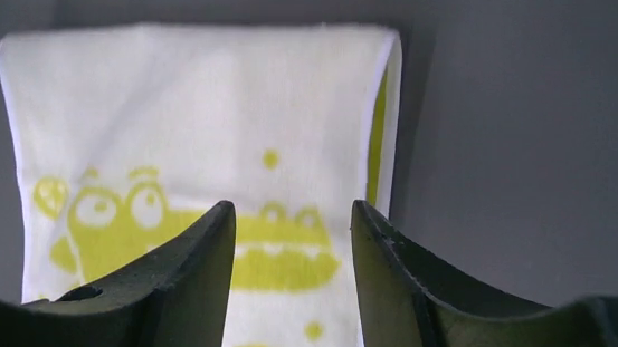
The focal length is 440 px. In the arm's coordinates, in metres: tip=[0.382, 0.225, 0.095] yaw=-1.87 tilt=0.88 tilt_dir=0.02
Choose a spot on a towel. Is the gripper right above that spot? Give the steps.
Towel: at (143, 124)
Spot straight below the gripper: (342, 187)
Error right in the image ≈ -0.113 m
Error up in the image ≈ 0.029 m
Image right, in the arm's axes = (cos(yaw), sin(yaw)) = (cos(-1.87), sin(-1.87)) = (-0.295, -0.956)
Image up, in the arm's axes = (-sin(yaw), cos(yaw)) = (0.956, -0.295)
Move = error right * image right + error up * image up = -0.113 * (-0.295, -0.956) + 0.029 * (0.956, -0.295) = (0.061, 0.099) m
New position = tip + move = (0.382, 0.225) + (0.061, 0.099) = (0.443, 0.324) m
Distance to move = sqrt(0.061^2 + 0.099^2) = 0.116 m
Lined up (within 0.02 m)? 0.116 >= 0.02, so no
